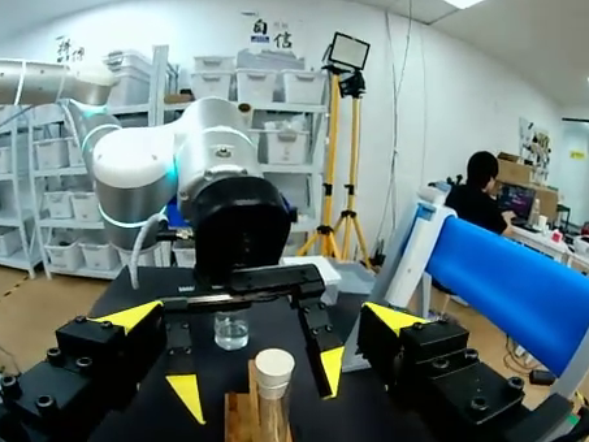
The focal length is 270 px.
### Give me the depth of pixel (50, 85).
336 mm

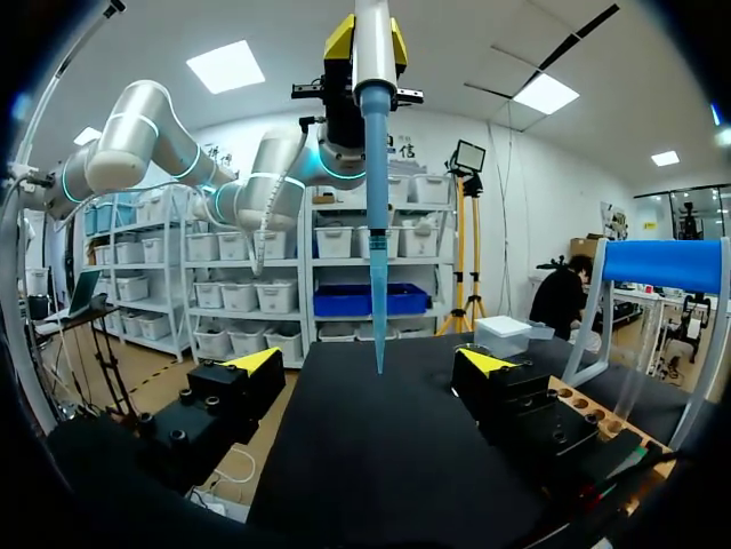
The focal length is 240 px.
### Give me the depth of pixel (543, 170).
2410 mm

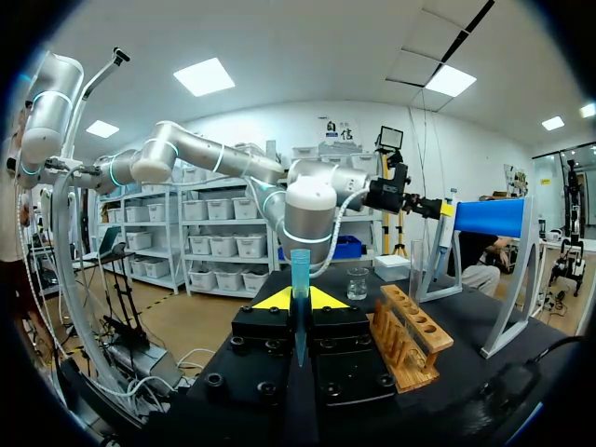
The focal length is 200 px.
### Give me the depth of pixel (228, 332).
1402 mm

